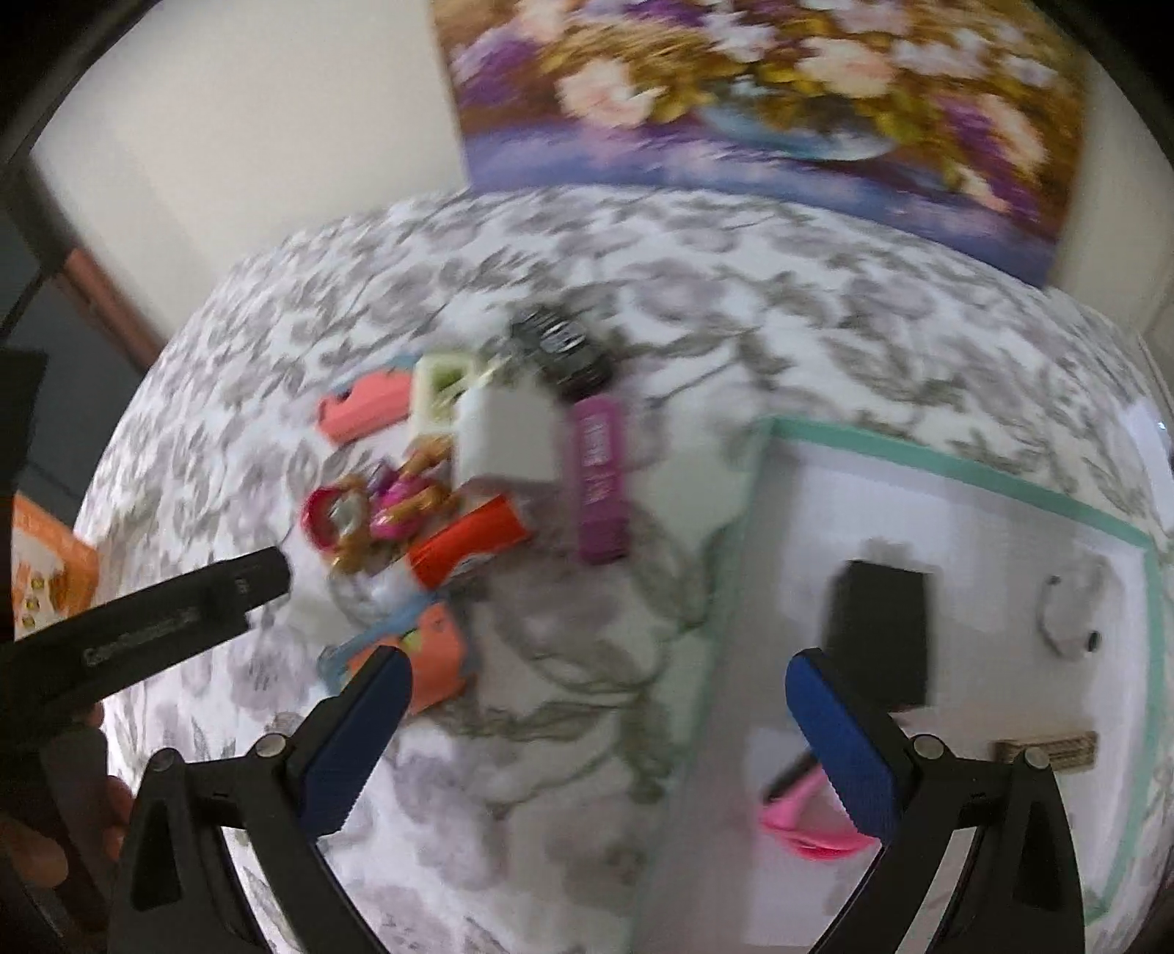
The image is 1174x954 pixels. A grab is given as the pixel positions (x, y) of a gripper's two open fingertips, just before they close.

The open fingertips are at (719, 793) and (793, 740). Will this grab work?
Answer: No

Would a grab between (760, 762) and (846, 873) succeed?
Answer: Yes

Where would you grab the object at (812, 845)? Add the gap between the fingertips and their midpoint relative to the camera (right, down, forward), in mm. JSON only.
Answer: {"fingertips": [[749, 860], [842, 790]], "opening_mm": 44, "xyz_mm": [75, 115, 125]}

